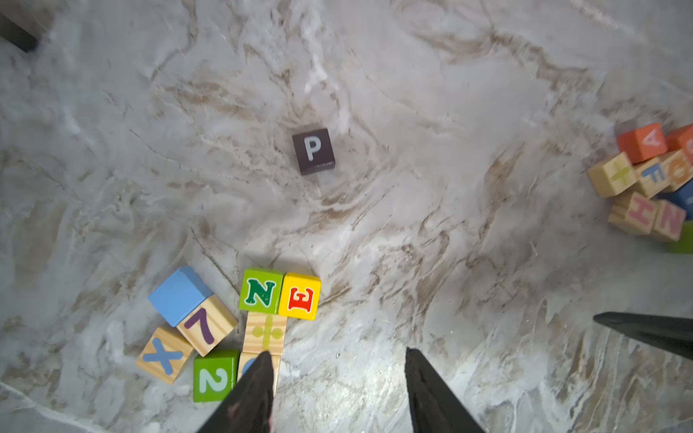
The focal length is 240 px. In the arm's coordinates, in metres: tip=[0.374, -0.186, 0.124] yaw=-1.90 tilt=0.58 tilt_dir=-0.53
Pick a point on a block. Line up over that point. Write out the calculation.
Block: at (299, 300)
Going straight down, the gripper lands at: (325, 302)
Offset right in the picture ~ -0.021 m
Offset up in the picture ~ 0.006 m
Picture right, in the arm's axes = (cos(yaw), sin(yaw)) = (cos(-1.90), sin(-1.90)) = (-0.323, -0.946)
Picture up, in the arm's axes = (-sin(yaw), cos(yaw)) = (0.946, -0.323)
Move = offset right * picture right + offset up * picture up = -0.021 * (-0.323, -0.946) + 0.006 * (0.946, -0.323) = (0.012, 0.018) m
New position = tip + move = (0.374, -0.186) + (0.012, 0.018) = (0.386, -0.168) m
Distance to move = sqrt(0.012**2 + 0.018**2) = 0.022 m
Lined up to begin with (within 0.02 m)? 0.022 >= 0.02, so no
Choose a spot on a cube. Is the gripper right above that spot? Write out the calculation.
Cube: at (215, 376)
Going straight down, the gripper lands at: (325, 302)
Offset right in the picture ~ -0.082 m
Offset up in the picture ~ -0.045 m
Picture right, in the arm's axes = (cos(yaw), sin(yaw)) = (cos(-1.90), sin(-1.90)) = (-0.323, -0.946)
Picture up, in the arm's axes = (-sin(yaw), cos(yaw)) = (0.946, -0.323)
Move = offset right * picture right + offset up * picture up = -0.082 * (-0.323, -0.946) + (-0.045) * (0.946, -0.323) = (-0.016, 0.092) m
New position = tip + move = (0.374, -0.186) + (-0.016, 0.092) = (0.358, -0.094) m
Distance to move = sqrt((-0.016)**2 + 0.092**2) = 0.093 m
Lined up (within 0.02 m)? 0.093 >= 0.02, so no
